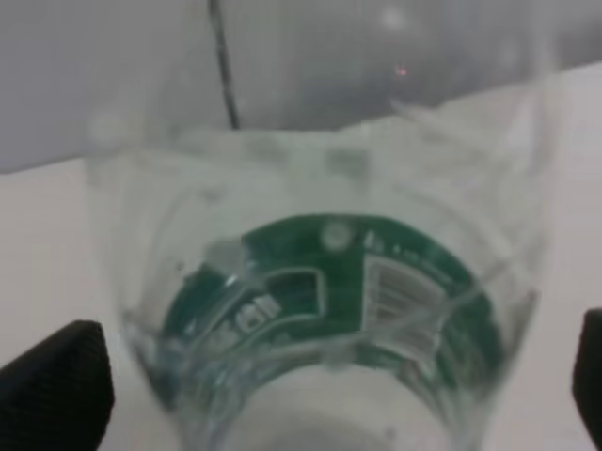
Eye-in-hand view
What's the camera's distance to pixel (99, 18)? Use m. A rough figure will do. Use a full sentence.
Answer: Pixel (99, 18) appears at a camera distance of 0.27 m.
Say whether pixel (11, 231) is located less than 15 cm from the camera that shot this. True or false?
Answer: False
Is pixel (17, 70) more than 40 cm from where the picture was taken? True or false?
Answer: False
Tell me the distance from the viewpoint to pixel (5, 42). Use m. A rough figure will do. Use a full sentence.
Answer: Pixel (5, 42) lies at roughly 0.26 m from the camera.
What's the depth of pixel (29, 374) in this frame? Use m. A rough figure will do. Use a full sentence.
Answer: In this image, the depth of pixel (29, 374) is roughly 0.10 m.
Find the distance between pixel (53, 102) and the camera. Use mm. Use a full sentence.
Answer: The z-distance from the camera to pixel (53, 102) is 286 mm.
